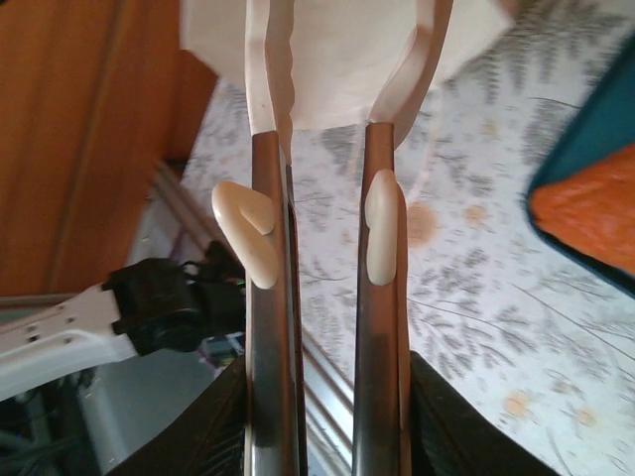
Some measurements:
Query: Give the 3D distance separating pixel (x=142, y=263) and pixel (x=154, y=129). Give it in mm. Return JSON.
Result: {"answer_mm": 314}
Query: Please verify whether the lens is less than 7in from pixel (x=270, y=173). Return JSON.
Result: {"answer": true}
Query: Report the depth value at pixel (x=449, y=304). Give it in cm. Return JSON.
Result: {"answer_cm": 30.8}
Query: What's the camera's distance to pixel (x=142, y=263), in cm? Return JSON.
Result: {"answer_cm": 38.0}
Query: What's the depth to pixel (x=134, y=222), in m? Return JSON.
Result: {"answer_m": 0.684}
